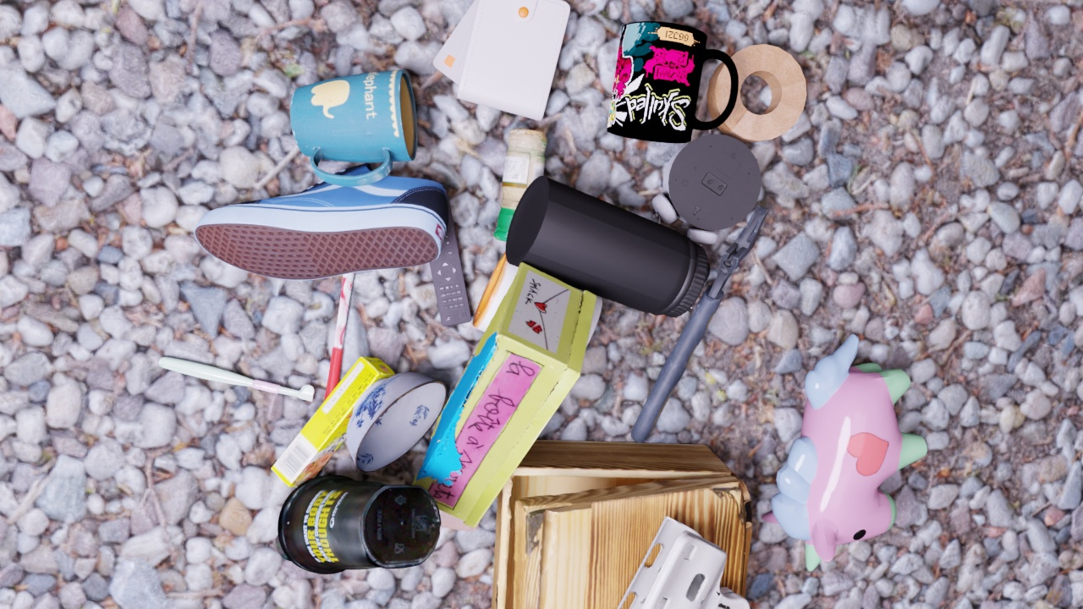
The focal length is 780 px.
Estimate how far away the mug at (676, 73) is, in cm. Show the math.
Endpoints: (613, 81), (738, 81)
Real span ~ 11.9 cm
Span in pixels = 738 - 613 = 125 px
Distance from the camera = focal length * real span / span in pixels = 780 * 11.9 / 125 = 74.3 cm
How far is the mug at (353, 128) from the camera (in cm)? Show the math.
Endpoints: (291, 127), (416, 127)
Real span ~ 11.6 cm
Span in pixels = 416 - 291 = 125 px
Distance from the camera = focal length * real span / span in pixels = 780 * 11.6 / 125 = 72.4 cm
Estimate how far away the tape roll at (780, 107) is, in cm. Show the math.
Endpoints: (706, 92), (806, 92)
Real span ~ 10.1 cm
Span in pixels = 806 - 706 = 100 px
Distance from the camera = focal length * real span / span in pixels = 780 * 10.1 / 100 = 78.8 cm
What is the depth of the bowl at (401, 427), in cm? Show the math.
Endpoints: (357, 467), (442, 382)
Real span ~ 11.8 cm
Span in pixels = sqrt((442 - 357)**2 + (467 - 382)**2) = 120 px
Distance from the camera = focal length * real span / span in pixels = 780 * 11.8 / 120 = 76.7 cm
